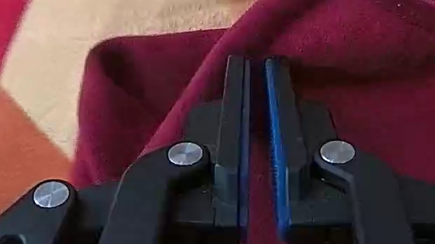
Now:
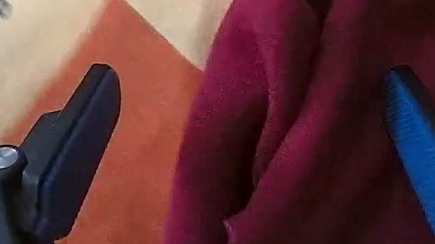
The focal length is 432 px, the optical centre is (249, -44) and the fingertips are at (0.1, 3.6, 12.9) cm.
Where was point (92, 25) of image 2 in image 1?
out of view
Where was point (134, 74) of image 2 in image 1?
[20, 172]
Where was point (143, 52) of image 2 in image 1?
[27, 149]
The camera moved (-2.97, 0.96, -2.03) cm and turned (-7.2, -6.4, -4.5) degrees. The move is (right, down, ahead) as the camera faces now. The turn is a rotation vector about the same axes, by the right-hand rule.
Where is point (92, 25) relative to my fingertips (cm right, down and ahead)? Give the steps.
In image 1: out of view, so can't triangulate
Depth ≈ 19.3 cm
Right of the camera ≈ -7.5 cm
Down from the camera ≈ 3.3 cm
Offset = (right, down, depth) - fingertips = (-7.5, 3.3, 19.3) - (0.1, 3.6, 12.9) = (-7.6, -0.3, 6.4) cm
Would the fingertips close on that exact spot? no
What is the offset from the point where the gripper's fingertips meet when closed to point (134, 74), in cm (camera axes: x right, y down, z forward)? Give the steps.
In image 1: (20, 172)
Lens distortion: too large to triangulate
Depth ≈ 17.9 cm
Right of the camera ≈ -5.0 cm
Down from the camera ≈ 5.2 cm
Offset = (right, down, depth) - fingertips = (-5.0, 5.2, 17.9) - (0.1, 3.6, 12.9) = (-5.1, 1.6, 5.0) cm
Would the fingertips close on that exact spot? no
